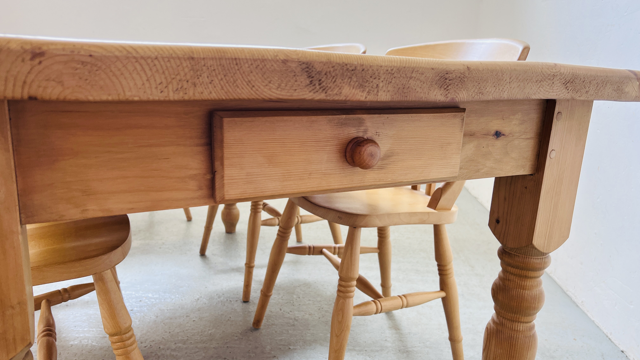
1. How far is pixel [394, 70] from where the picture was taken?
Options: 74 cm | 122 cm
74 cm
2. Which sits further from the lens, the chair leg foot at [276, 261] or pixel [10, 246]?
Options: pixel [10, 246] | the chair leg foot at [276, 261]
the chair leg foot at [276, 261]
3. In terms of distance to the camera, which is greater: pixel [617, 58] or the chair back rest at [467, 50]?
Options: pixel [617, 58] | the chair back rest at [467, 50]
pixel [617, 58]
